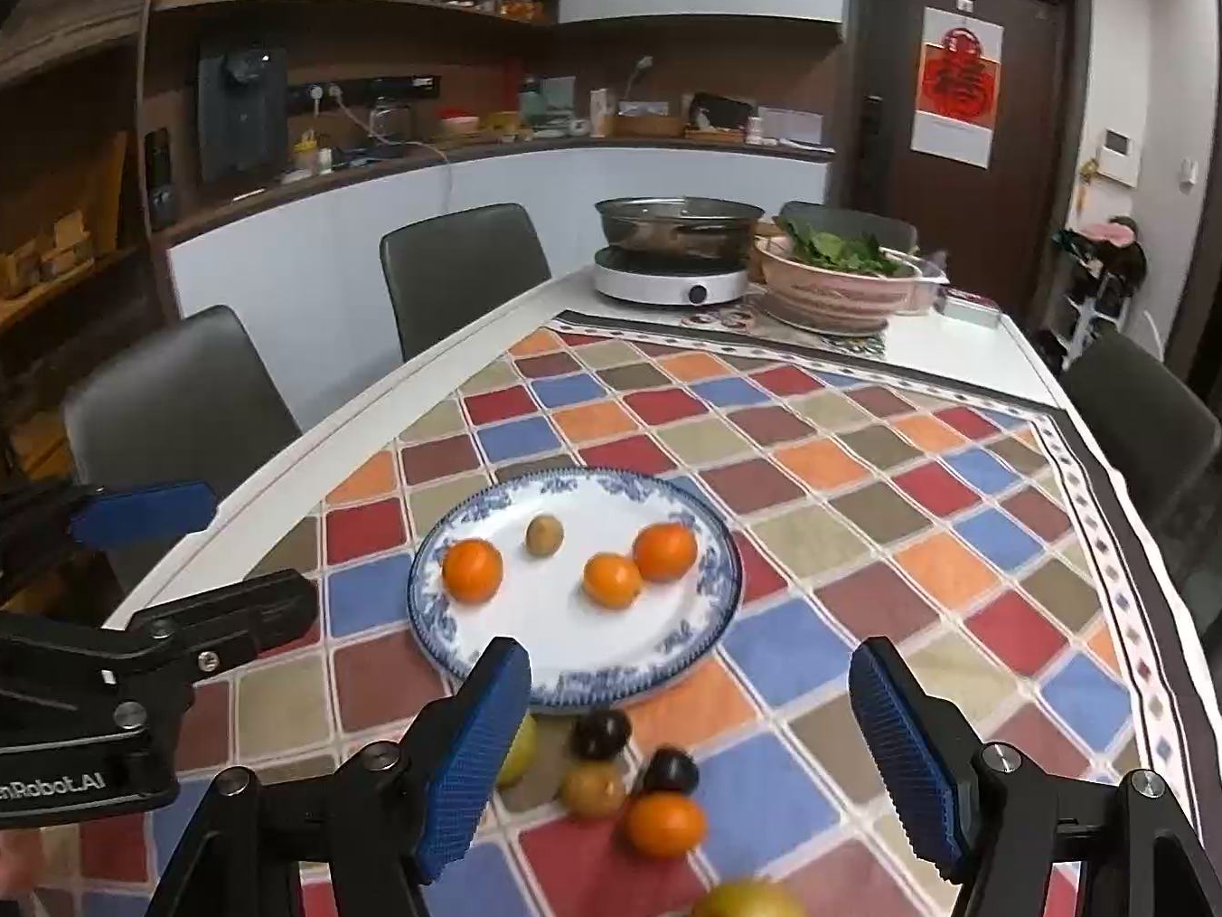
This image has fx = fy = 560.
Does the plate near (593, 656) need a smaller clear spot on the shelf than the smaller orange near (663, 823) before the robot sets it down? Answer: no
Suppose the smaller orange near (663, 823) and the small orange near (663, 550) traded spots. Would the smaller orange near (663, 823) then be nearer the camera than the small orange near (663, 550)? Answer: no
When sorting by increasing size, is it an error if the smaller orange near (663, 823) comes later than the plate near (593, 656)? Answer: yes
